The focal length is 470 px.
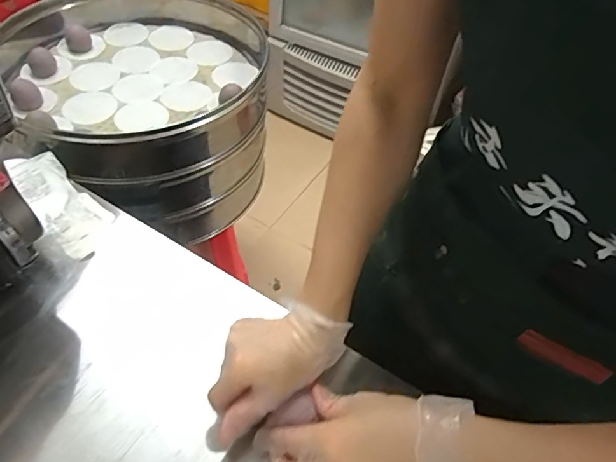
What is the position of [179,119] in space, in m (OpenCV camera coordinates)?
(-0.236, -0.204, 0.842)

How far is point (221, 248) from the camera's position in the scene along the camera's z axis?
1.15 meters

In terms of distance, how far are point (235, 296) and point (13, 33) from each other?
0.73m

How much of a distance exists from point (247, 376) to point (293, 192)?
1.35m

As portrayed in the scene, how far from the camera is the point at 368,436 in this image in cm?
34.6

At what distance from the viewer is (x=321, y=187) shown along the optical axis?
1697 mm

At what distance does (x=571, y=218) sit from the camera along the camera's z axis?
0.949 feet

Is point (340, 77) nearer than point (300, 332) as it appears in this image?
No

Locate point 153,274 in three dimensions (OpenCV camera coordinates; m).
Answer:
(-0.196, 0.055, 0.587)

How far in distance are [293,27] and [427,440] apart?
1.59 metres

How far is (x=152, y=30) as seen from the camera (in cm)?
100.6

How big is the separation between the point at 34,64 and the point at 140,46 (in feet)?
0.71

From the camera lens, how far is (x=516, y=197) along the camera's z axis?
30.9 centimetres

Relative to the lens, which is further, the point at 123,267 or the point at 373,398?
the point at 123,267

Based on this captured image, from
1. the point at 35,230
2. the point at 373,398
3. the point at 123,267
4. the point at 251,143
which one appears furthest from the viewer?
the point at 251,143

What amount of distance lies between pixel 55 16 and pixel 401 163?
2.898 ft

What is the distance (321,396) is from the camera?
1.326ft

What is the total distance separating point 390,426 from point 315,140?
152.6 centimetres

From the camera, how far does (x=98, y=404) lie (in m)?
0.43

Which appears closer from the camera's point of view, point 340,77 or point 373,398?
point 373,398

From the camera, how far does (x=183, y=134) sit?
0.72 meters

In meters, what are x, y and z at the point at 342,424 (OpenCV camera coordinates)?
(0.024, 0.143, 0.359)

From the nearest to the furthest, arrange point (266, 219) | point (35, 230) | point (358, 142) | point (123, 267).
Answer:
point (358, 142)
point (35, 230)
point (123, 267)
point (266, 219)
